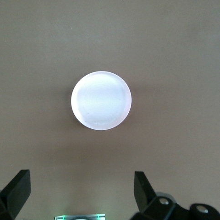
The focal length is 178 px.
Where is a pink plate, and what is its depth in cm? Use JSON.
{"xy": [101, 100], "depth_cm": 55.9}
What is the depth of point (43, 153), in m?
0.60
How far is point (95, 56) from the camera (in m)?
0.52
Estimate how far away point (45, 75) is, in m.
0.53
